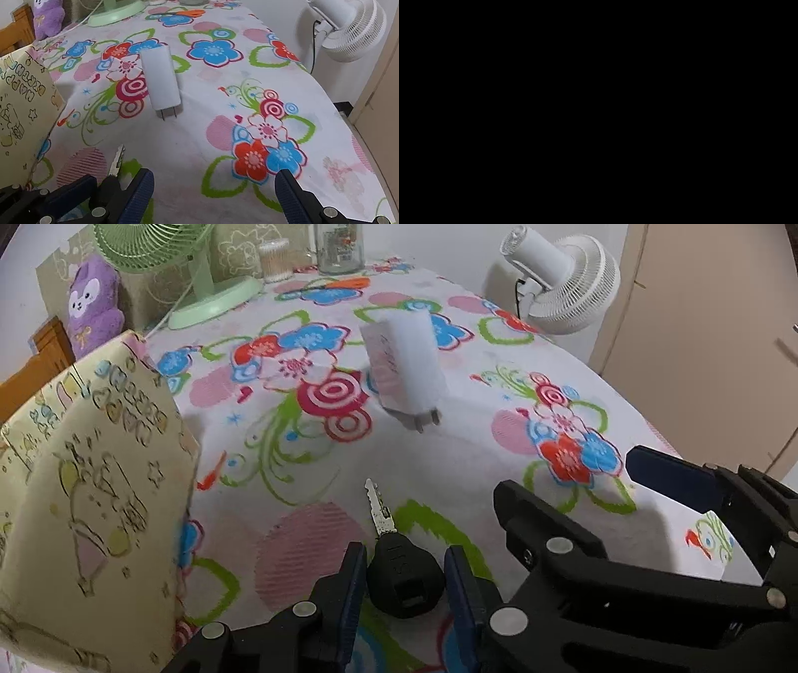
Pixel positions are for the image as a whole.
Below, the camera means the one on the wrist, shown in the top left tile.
What's the white plug adapter seen at (162,79)'s width? -> Approx. 0.027 metres.
